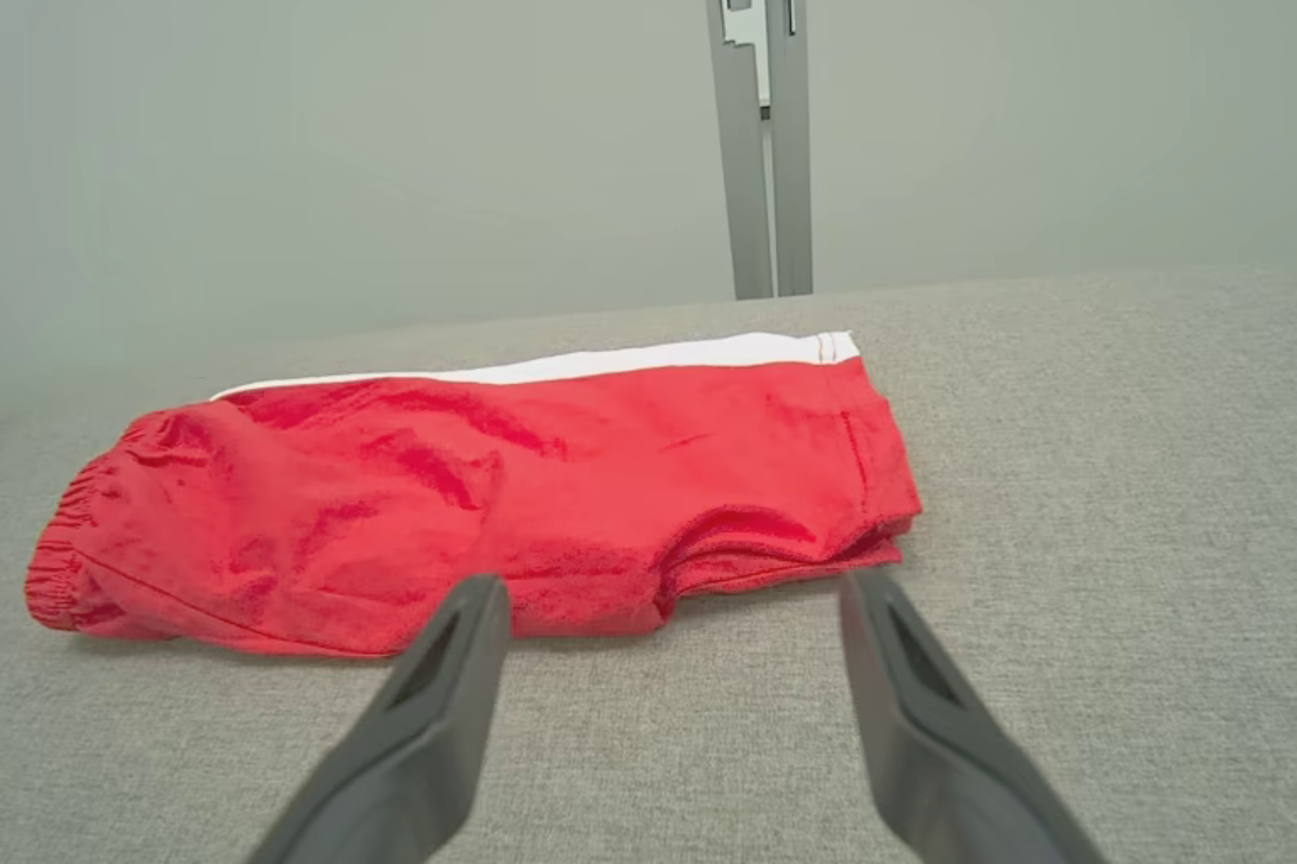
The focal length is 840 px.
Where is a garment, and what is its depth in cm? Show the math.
Position in the image: (646, 475)
Opposite edges: (38, 548), (906, 462)
Size in pixels = √((906 − 38)² + (548 − 462)²) = 872 px
True size ≈ 30.7 cm
Depth = focal length × true size ÷ size in pixels = 840 × 30.7 ÷ 872 = 29.6 cm
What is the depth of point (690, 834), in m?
0.213
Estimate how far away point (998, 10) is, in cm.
64.7
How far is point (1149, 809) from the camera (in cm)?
20.1
